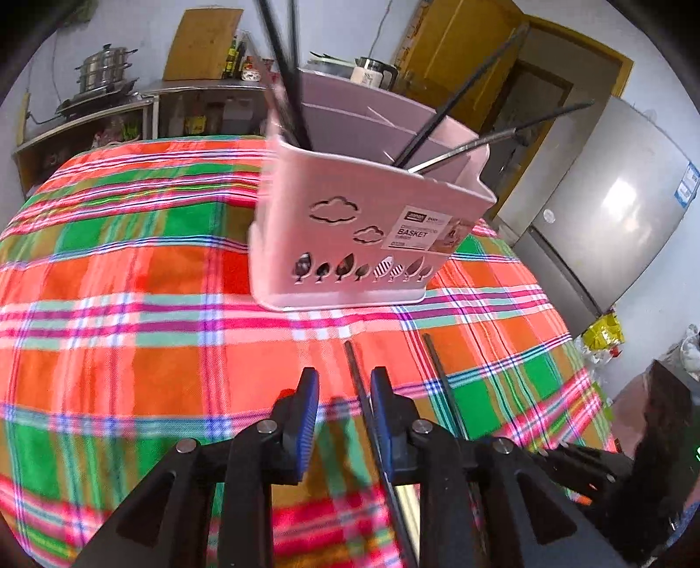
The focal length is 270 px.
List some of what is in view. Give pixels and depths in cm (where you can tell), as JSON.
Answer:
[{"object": "pot", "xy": [104, 74]}, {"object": "pink utensil basket", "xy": [350, 227], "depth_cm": 14.3}, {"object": "fridge", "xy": [613, 218]}]

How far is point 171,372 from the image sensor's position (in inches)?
4.88

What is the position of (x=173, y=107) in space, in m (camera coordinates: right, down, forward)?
(-0.839, -0.958, 0.822)

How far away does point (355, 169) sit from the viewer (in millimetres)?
110

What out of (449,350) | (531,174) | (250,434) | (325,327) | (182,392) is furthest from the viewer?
(531,174)

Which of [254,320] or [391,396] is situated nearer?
[391,396]

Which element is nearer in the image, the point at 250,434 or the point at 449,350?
the point at 250,434

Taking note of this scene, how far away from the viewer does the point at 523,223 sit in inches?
92.06

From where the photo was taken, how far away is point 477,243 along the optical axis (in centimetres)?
32.9

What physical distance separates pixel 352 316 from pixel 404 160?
111 millimetres

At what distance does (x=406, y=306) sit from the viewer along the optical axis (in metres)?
0.219

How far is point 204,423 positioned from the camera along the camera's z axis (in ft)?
0.382

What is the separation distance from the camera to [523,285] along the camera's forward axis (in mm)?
305

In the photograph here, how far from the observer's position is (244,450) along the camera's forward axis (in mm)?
66

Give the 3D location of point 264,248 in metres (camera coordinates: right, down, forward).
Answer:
(-0.050, -0.035, 0.156)

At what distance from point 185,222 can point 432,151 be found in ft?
0.654

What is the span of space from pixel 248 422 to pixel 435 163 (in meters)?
0.165

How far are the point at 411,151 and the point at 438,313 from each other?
0.138m
